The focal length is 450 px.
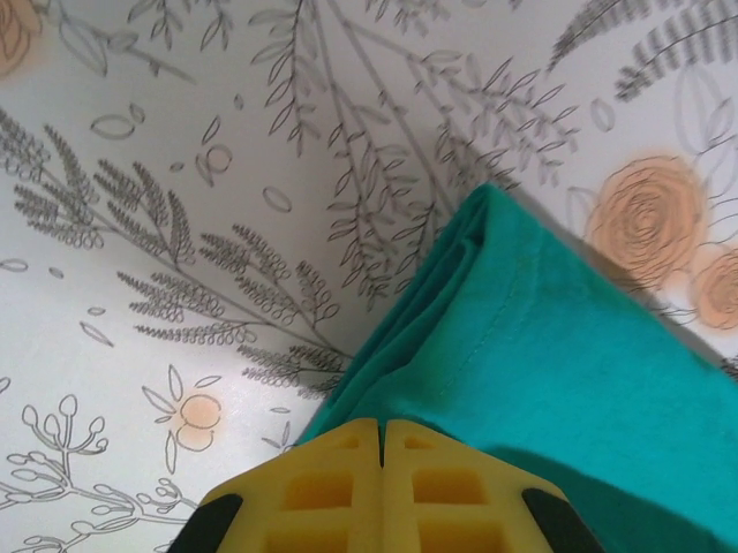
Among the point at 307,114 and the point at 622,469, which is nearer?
the point at 307,114

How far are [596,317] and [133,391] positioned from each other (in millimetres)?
128

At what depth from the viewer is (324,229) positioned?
11.5 cm

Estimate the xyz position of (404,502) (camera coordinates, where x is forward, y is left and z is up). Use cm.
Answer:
(6.2, -0.4, -3.1)

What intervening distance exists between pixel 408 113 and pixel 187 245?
0.210ft

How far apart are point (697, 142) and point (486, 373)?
0.297 feet

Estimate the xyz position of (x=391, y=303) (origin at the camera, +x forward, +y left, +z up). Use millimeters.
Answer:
(124, -5, -7)

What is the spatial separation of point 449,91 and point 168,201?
0.242 ft

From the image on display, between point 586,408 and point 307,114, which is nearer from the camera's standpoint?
point 307,114

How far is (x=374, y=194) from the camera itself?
0.378 feet

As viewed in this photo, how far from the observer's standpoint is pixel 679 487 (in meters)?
0.150

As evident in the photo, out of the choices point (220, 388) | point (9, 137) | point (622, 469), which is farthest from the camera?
point (622, 469)

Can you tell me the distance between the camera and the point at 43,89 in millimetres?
97

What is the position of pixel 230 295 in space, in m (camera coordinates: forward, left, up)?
(0.115, 0.037, -0.005)

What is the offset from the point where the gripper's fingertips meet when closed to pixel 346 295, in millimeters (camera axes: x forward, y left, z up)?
(27, 9, 29)

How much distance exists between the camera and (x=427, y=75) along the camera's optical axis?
0.362ft

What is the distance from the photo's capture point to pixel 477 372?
121 mm

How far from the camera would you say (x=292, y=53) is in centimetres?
10.4

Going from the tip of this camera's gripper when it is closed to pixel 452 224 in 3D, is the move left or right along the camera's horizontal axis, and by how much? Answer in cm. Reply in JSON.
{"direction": "right", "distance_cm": 1.9}

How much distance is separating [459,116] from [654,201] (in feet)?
0.214

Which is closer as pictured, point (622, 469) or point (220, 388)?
point (220, 388)

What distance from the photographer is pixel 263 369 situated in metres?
0.122

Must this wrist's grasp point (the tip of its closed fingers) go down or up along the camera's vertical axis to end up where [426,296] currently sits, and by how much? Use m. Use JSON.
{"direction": "up", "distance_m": 0.029}

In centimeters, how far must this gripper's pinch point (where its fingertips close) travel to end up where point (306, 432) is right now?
4.2

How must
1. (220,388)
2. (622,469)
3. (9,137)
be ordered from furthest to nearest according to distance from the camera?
(622,469), (220,388), (9,137)

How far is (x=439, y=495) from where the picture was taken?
0.073 metres

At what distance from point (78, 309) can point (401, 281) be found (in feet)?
0.268
